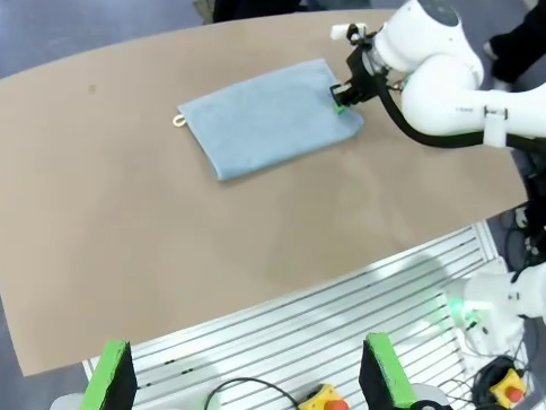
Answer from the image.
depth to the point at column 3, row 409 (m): 1.201
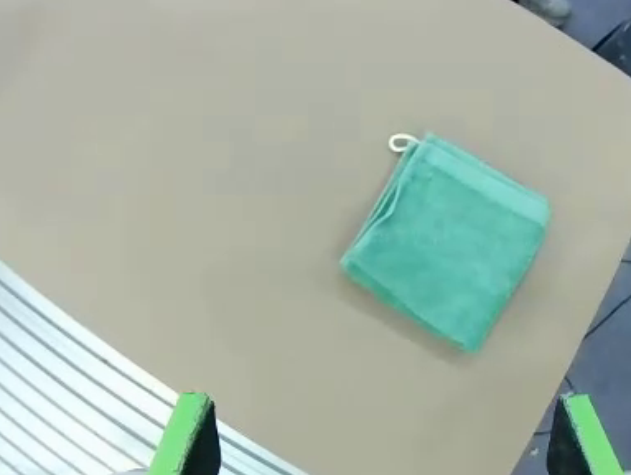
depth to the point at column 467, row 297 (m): 0.583
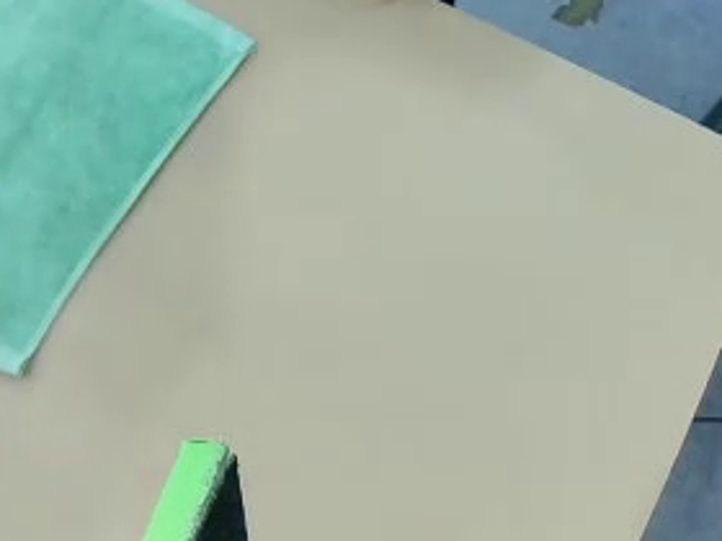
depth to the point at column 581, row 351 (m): 0.670
